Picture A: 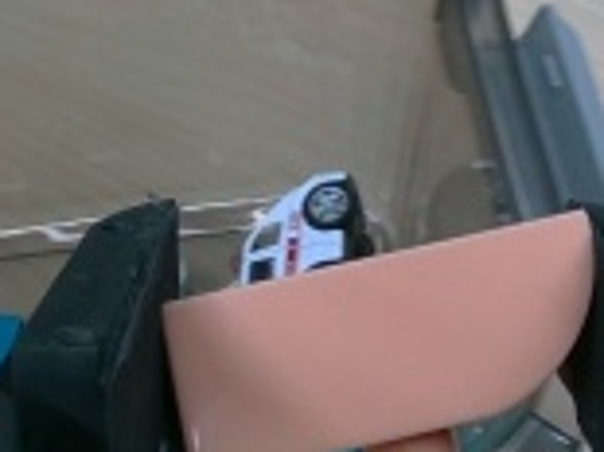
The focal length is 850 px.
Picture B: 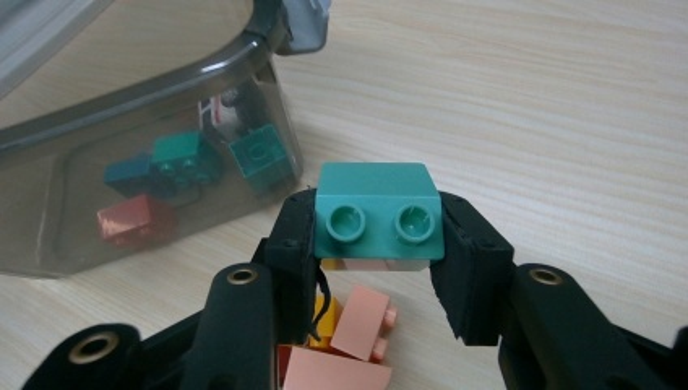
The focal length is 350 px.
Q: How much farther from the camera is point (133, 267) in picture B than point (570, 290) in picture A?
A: 0.140 m
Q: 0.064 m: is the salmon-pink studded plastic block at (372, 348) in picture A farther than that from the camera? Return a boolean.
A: true
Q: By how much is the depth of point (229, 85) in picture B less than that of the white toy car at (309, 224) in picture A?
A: 0.140 m
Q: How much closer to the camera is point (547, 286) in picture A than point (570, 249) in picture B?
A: 0.107 m
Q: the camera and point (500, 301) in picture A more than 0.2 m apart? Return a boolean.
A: false
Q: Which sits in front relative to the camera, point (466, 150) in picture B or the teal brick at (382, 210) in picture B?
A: the teal brick at (382, 210) in picture B
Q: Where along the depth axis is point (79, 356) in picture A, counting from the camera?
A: about 0.070 m
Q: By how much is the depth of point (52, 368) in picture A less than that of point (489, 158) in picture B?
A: 0.164 m
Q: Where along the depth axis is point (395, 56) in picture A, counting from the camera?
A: about 0.250 m
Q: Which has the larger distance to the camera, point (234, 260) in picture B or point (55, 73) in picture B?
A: point (55, 73) in picture B
